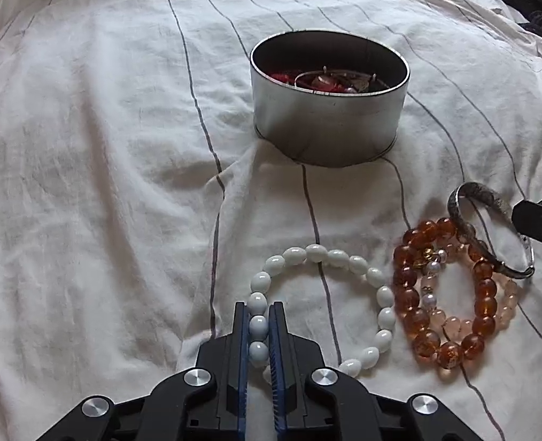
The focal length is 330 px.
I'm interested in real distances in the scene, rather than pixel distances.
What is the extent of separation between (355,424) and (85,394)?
3.74 inches

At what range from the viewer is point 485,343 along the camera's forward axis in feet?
0.398

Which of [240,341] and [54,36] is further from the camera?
[54,36]

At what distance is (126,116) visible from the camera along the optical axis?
181 millimetres

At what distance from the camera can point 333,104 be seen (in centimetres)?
15.7

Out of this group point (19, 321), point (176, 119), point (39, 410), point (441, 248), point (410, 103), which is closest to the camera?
point (39, 410)

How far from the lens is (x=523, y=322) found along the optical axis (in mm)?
128

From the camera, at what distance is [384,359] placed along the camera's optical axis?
4.75 inches

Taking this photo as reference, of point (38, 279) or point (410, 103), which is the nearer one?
point (38, 279)

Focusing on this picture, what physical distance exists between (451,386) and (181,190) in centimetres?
15.2

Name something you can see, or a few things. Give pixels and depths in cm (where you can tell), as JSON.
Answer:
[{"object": "round metal tin", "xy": [327, 122], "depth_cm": 16.6}, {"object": "amber bead bracelet", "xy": [415, 277]}, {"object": "pale pink bead bracelet", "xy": [456, 325]}, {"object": "silver bangle", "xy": [469, 232]}, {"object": "white bead bracelet", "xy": [354, 264]}]

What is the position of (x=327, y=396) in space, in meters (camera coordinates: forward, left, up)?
(0.072, -0.014, -0.043)

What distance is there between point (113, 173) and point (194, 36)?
0.193m

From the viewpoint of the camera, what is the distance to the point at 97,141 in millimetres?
164

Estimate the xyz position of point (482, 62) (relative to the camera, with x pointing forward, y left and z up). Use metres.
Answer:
(0.267, -0.226, 0.167)

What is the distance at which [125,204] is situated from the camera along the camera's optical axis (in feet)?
0.468

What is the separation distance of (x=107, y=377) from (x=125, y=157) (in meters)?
0.110

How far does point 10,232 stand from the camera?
0.135 meters
